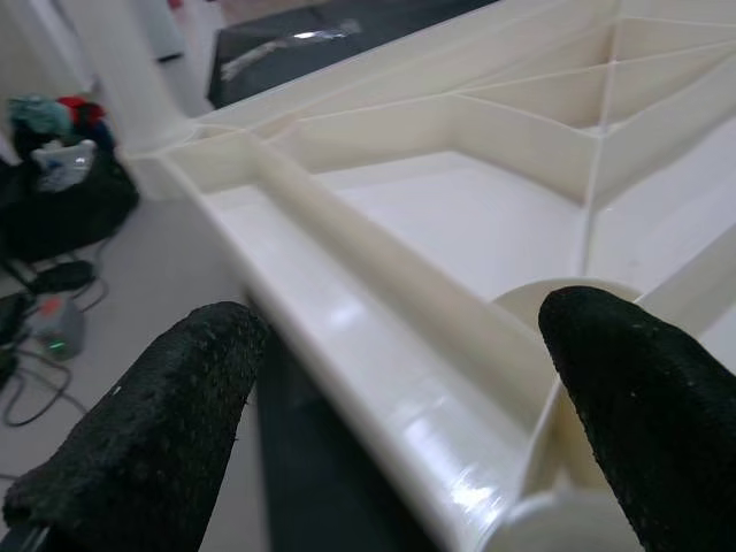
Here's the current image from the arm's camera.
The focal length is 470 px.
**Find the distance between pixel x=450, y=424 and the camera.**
Around 13.5 cm.

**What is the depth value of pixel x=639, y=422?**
7.0 cm or so.

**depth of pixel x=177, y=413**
The camera is 6.6 cm from pixel x=177, y=413.

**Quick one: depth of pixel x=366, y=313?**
The camera is 17.4 cm from pixel x=366, y=313.

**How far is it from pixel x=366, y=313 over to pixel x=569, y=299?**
approx 9.2 cm

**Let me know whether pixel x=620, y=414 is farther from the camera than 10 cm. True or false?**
false

